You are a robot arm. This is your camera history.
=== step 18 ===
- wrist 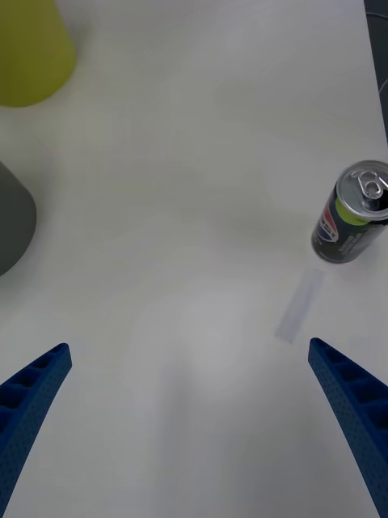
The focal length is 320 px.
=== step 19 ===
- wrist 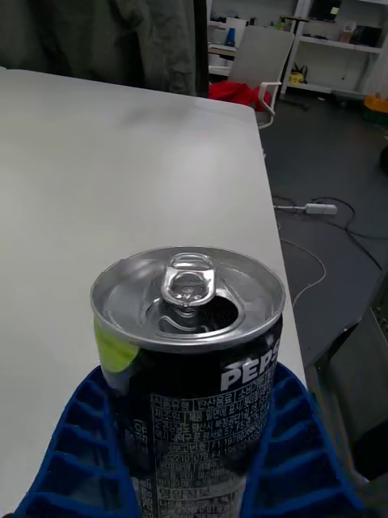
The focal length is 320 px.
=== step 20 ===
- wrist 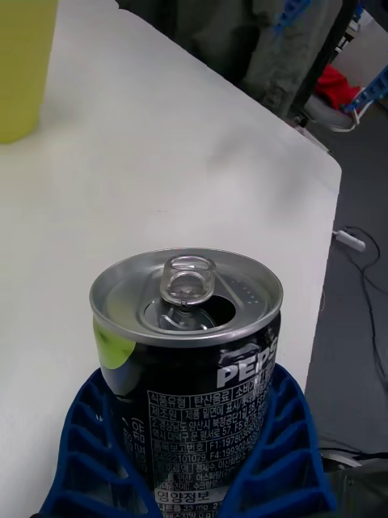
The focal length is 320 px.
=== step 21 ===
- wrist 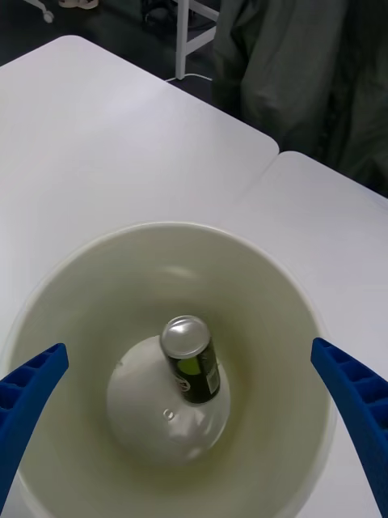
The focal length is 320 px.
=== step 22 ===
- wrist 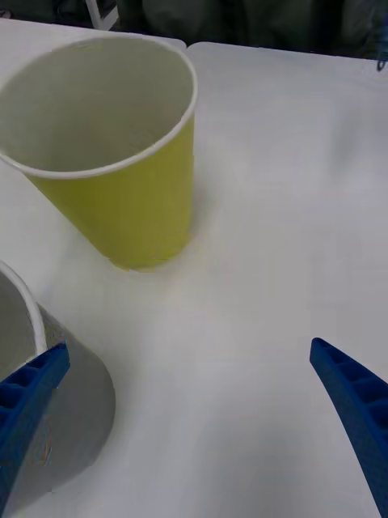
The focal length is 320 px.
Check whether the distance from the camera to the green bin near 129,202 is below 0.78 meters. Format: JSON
{"answer": true}
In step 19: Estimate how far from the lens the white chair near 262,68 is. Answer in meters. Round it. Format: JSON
{"answer_m": 2.26}
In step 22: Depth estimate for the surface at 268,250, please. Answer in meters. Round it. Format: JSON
{"answer_m": 0.46}
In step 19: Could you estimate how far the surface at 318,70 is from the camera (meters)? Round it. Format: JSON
{"answer_m": 4.45}
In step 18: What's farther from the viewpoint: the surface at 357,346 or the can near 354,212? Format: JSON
{"answer": "surface at 357,346"}
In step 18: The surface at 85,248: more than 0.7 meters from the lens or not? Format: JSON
{"answer": false}
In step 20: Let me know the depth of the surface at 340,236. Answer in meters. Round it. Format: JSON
{"answer_m": 2.04}
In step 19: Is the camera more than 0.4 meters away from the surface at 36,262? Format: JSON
{"answer": false}
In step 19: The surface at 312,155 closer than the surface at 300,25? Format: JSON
{"answer": true}
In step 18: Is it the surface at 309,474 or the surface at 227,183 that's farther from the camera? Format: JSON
{"answer": "surface at 227,183"}
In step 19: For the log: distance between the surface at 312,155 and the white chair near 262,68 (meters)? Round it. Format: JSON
{"answer_m": 1.05}
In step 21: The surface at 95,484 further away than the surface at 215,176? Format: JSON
{"answer": false}
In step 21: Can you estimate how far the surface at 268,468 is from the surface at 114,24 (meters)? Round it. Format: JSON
{"answer_m": 2.72}
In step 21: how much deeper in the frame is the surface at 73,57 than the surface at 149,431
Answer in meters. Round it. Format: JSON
{"answer_m": 0.40}
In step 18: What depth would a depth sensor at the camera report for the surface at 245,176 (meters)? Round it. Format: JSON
{"answer_m": 0.38}
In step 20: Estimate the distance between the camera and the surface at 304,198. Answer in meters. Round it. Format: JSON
{"answer_m": 0.57}
